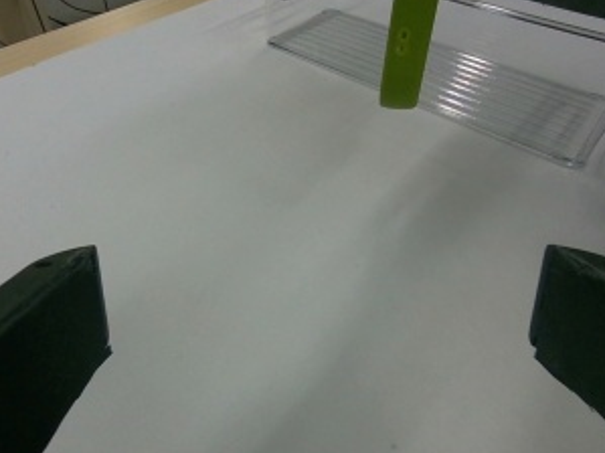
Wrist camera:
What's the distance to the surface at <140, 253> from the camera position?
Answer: Roughly 21.4cm from the viewpoint.
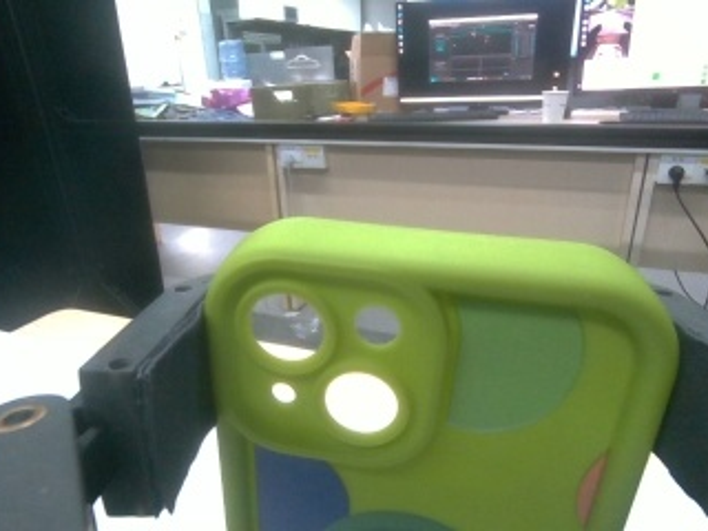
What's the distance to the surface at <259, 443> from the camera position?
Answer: Roughly 8.8cm from the viewpoint.
